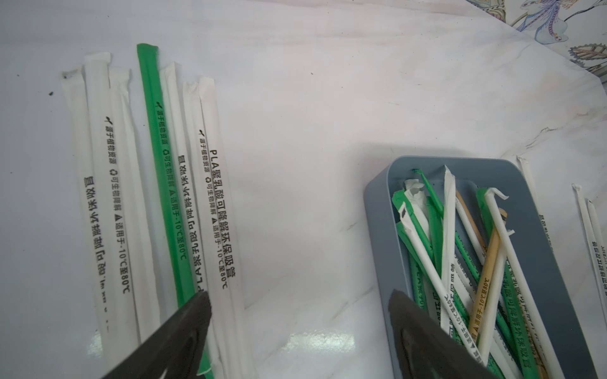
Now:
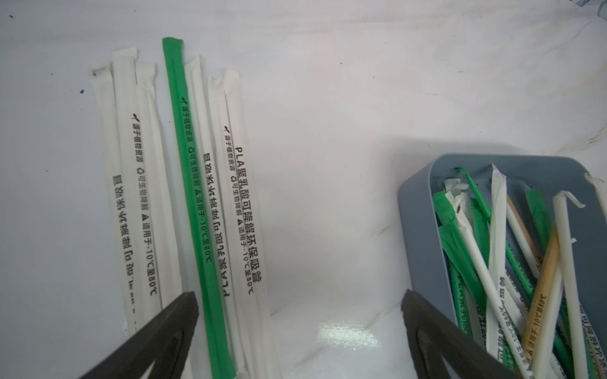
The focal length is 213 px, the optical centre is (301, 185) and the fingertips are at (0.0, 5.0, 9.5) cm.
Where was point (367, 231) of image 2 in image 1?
[336, 228]
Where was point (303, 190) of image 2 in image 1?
[276, 190]
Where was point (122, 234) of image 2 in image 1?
[94, 234]
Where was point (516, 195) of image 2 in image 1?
[467, 194]
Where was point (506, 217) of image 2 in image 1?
[456, 212]
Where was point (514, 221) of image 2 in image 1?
[464, 216]
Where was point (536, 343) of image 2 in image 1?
[481, 320]
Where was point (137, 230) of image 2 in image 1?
[110, 230]
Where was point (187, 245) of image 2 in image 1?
[162, 244]
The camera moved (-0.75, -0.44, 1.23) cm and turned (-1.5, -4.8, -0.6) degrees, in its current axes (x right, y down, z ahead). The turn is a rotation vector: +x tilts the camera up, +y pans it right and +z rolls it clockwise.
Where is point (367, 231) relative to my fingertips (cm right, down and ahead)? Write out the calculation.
In image 1: (336, 228)
Lens distortion: small
Corrected for the turn = (336, 228) rotated by (1.5, 4.8, 0.6) degrees = (354, 223)
Disparity in x = 354 - 367 = -13 px
Pixels from centre = 354 - 301 = 53 px
Depth = (focal length × move right - pixels from centre × move ahead) / disparity = (213 × (-0.75) - 53 × 1.23) / (-13) = (-159.75 - 65.19) / (-13) = -224.94 / (-13) = 17.3 cm
Right of the camera ≈ 5.4 cm
Down from the camera ≈ 3.5 cm
From the fingertips = (right, down, depth) - fingertips = (5.4, 3.5, 17.3) - (0.0, 5.0, 9.5) = (5.4, -1.5, 7.8) cm
Would the fingertips close on that exact spot? no
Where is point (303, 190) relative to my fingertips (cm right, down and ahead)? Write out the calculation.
In image 1: (276, 190)
Lens distortion: small
Corrected for the turn = (276, 190) rotated by (1.5, 4.8, 0.6) degrees = (294, 184)
Disparity in x = 294 - 303 = -9 px, too small to triangulate
Estimated depth ≈ 16.8 cm
Right of the camera = (x - centre x) × depth / focal length = (303 - 301) × 16.8 / 213 = 0.2 cm
Down from the camera = (y - centre y) × depth / focal length = (190 - 185) × 16.8 / 213 = 0.4 cm
From the fingertips = (right, down, depth) - fingertips = (0.2, 0.4, 16.8) - (0.0, 5.0, 9.5) = (0.2, -4.6, 7.3) cm
Would the fingertips close on that exact spot? no
